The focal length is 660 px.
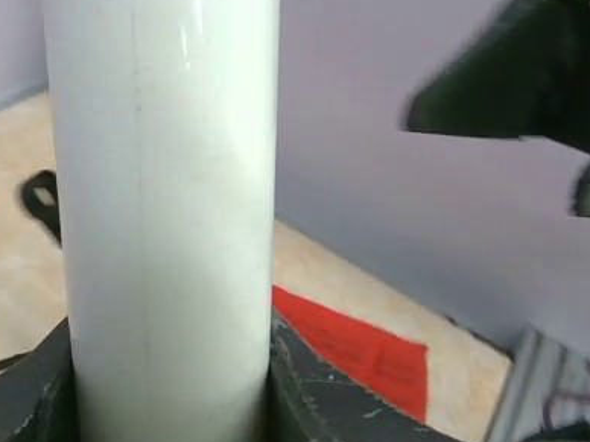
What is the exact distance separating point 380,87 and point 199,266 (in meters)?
0.744

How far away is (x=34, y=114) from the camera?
2.849ft

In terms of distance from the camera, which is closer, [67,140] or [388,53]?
[67,140]

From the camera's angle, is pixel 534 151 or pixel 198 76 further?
pixel 534 151

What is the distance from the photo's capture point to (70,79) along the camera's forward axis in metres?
0.085

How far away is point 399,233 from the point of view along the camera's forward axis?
0.875 metres

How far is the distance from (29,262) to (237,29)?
25.19 inches

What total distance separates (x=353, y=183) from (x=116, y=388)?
0.791 metres

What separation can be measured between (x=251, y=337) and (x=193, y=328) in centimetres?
1.1

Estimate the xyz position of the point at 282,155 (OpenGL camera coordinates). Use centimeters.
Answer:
(-2.1, 8.8, -90.6)

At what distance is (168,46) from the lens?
0.271 feet

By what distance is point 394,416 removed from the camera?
3.42 inches

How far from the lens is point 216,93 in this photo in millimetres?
86

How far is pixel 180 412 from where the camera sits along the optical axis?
95 millimetres

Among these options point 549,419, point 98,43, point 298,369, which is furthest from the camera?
point 549,419

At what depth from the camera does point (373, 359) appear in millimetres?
731

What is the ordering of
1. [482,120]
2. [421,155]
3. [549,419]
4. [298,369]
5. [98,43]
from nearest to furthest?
[98,43] < [298,369] < [482,120] < [549,419] < [421,155]

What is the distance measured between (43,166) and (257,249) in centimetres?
76.0

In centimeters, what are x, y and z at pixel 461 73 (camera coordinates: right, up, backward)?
(5.7, 5.2, -24.6)

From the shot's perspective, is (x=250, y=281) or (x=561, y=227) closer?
(x=250, y=281)

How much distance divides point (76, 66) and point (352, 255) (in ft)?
2.766

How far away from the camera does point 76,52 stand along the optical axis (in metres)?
0.084

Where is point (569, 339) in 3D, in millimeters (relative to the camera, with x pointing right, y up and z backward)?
(315, -140, -832)
